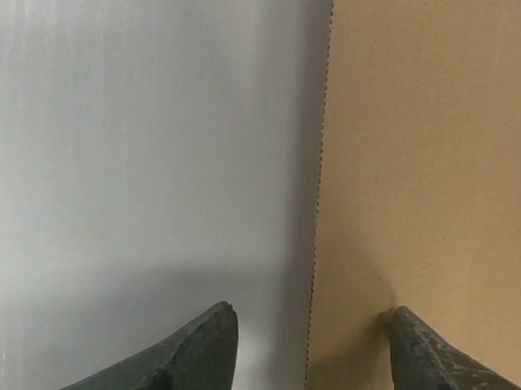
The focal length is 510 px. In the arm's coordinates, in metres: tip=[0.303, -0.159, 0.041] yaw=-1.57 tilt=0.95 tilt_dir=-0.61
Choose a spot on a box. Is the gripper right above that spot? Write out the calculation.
Box: pixel (471, 46)
Spot straight below the gripper: (311, 314)
Offset right in the image ≈ 0.051 m
Offset up in the image ≈ 0.080 m
Image right, in the arm's axes = (cos(yaw), sin(yaw)) = (cos(-1.57), sin(-1.57)) = (0.001, -1.000)
Image up, in the arm's axes = (-sin(yaw), cos(yaw)) = (1.000, 0.001)
Move = offset right × image right + offset up × image up = 0.051 × (0.001, -1.000) + 0.080 × (1.000, 0.001) = (0.080, -0.051) m
New position = tip + move = (0.303, -0.159) + (0.080, -0.051) = (0.383, -0.210) m
Length of the move = √(0.080² + (-0.051)²) = 0.095 m
Lined up (within 0.02 m)? 0.095 ≥ 0.02, so no
